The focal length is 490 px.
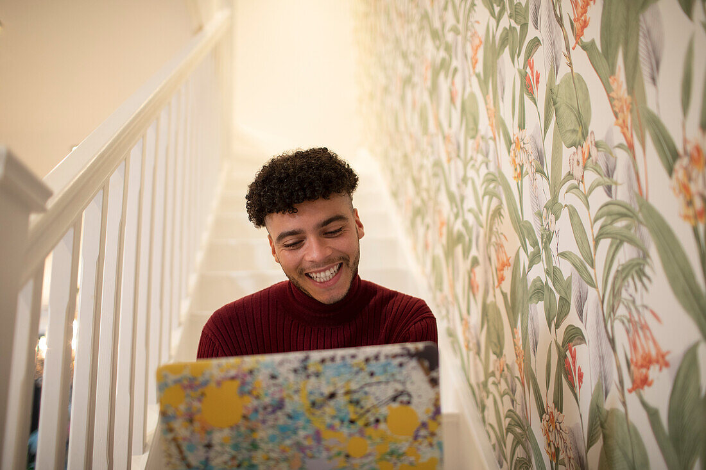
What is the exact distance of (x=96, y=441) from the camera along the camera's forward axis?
39.6 inches

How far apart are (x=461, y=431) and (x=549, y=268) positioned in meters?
0.85

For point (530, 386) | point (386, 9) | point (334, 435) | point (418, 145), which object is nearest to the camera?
point (334, 435)

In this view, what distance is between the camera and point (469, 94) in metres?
1.35

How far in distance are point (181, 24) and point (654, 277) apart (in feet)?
9.82

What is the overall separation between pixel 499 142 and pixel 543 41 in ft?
0.99

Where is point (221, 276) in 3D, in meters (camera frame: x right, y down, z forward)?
(-0.55, 0.17, 2.03)

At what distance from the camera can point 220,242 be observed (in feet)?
7.50

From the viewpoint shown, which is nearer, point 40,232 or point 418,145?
point 40,232

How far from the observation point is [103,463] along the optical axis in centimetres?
101

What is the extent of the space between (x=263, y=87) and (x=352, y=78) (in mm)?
784

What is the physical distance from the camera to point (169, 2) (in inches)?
106

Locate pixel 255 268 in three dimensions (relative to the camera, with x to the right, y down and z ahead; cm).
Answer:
(-45, 16, 228)

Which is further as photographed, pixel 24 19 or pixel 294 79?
pixel 294 79

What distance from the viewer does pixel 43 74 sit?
2674 mm

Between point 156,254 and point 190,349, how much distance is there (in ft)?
1.57

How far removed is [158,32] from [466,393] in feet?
8.66

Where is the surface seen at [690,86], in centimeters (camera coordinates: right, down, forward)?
(37, -16, 53)

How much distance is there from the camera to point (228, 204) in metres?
2.71

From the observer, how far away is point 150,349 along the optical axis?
1.40 meters

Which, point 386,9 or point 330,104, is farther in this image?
point 330,104

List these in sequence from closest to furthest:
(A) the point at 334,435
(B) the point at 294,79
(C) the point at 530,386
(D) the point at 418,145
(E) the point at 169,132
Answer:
(A) the point at 334,435
(C) the point at 530,386
(E) the point at 169,132
(D) the point at 418,145
(B) the point at 294,79

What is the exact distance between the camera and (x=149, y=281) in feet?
4.37
